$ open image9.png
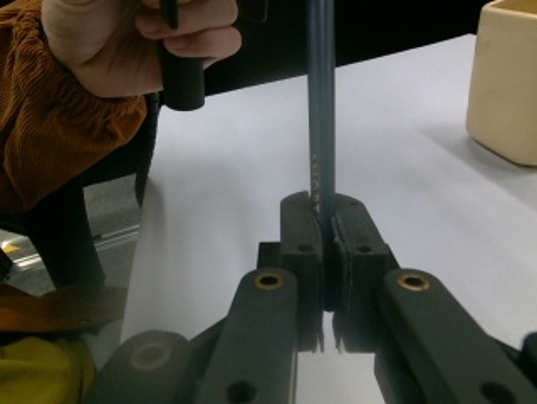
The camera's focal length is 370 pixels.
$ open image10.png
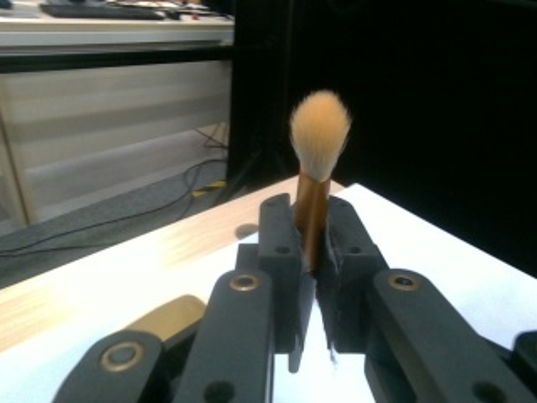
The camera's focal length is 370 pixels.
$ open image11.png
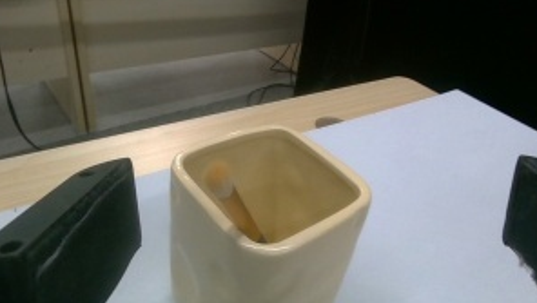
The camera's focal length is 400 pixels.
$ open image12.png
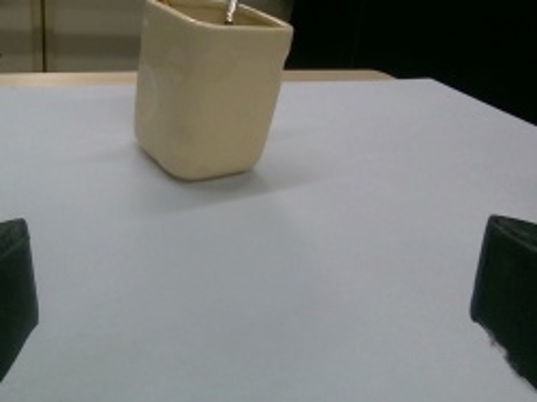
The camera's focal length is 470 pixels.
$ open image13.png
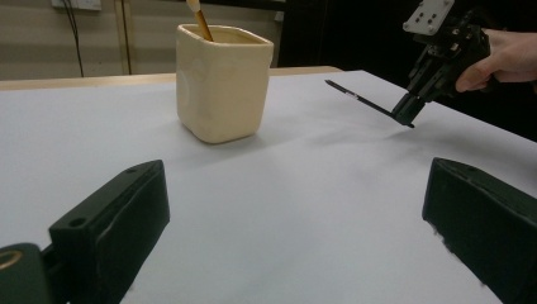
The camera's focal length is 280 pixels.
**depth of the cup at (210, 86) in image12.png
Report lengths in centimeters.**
28.6 cm from the camera.

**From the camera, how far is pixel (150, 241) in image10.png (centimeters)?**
Roughly 49.7 cm.

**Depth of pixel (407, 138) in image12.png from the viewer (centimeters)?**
About 50.5 cm.

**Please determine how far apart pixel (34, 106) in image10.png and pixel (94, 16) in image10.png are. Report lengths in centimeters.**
Estimated: 39.6 cm.

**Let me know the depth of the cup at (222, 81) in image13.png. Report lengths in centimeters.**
Somewhere near 26.2 cm.

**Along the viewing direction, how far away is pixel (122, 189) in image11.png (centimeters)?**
Looks like 8.2 cm.

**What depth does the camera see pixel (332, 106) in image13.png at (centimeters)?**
The camera is 46.3 cm from pixel (332, 106) in image13.png.

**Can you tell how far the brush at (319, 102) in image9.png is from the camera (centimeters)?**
I'd say 8.2 cm.

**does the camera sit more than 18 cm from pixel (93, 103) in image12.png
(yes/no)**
yes

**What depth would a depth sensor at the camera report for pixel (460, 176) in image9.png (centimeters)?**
That's 28.3 cm.

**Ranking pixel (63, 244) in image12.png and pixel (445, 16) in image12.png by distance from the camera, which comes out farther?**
Pixel (445, 16) in image12.png is deeper.

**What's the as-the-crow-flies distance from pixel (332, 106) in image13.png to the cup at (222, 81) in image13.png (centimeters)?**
About 25.2 cm apart.

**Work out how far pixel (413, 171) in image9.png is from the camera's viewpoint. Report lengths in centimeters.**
Roughly 30.1 cm from the viewpoint.

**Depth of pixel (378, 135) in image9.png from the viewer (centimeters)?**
Estimated at 36.0 cm.

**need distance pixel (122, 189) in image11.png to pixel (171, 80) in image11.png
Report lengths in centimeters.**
About 181.1 cm, straight-line.

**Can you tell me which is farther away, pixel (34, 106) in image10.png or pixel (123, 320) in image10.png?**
Pixel (34, 106) in image10.png, I'd say.

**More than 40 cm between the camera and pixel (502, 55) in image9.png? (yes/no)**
no

